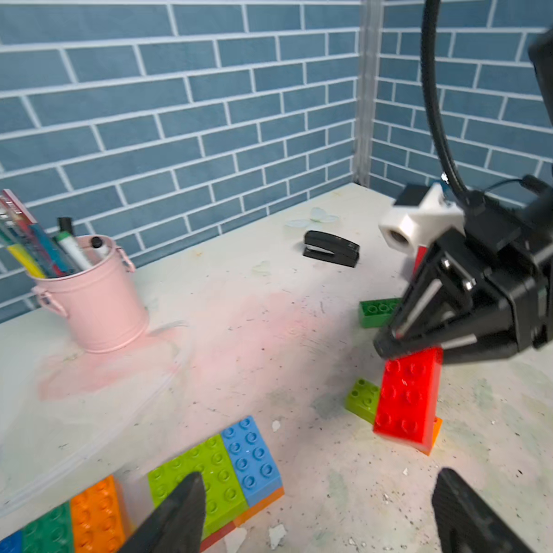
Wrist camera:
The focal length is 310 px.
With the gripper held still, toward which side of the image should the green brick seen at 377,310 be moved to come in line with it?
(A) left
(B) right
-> (A) left
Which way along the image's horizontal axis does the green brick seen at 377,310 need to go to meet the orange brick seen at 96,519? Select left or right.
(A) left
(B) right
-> (A) left
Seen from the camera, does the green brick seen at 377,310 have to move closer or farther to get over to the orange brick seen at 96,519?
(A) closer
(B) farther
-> (A) closer
